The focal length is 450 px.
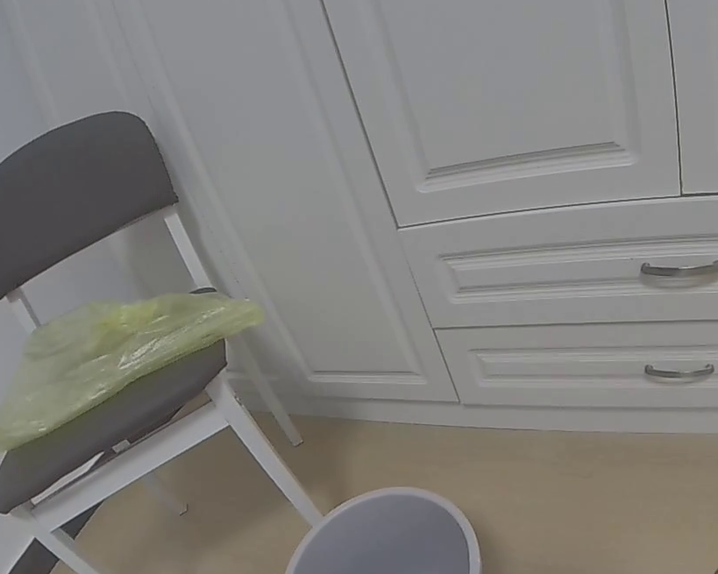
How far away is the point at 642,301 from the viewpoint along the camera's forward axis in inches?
21.36

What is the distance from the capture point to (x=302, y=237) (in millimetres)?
798

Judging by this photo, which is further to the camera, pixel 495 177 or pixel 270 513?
pixel 270 513

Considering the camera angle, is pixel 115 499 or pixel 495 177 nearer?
pixel 495 177

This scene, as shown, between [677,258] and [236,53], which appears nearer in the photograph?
[677,258]

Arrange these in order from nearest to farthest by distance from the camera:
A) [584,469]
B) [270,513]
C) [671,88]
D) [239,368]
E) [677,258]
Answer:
[671,88], [677,258], [584,469], [270,513], [239,368]

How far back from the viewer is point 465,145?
574 millimetres

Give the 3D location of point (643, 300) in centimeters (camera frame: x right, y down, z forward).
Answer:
(38.4, 0.9, 54.0)

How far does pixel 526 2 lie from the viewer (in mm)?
447

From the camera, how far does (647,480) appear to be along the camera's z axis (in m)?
0.59

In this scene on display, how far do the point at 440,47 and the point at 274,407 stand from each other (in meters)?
0.78

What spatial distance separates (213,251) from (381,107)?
489mm

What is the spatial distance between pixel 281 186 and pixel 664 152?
1.854ft

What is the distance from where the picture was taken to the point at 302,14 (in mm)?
587

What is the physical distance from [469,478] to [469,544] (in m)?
0.38

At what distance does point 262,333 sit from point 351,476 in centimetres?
35.9

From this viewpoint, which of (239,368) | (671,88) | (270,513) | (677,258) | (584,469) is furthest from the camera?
(239,368)

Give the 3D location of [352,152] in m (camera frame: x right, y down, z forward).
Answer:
(-0.013, -0.191, 0.662)

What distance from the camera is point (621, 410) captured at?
0.66 metres

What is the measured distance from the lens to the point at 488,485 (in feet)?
2.40

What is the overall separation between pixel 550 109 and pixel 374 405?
698 mm

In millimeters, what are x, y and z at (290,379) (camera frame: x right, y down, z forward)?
(-161, 209, 1059)

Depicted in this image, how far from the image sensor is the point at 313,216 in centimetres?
76.3
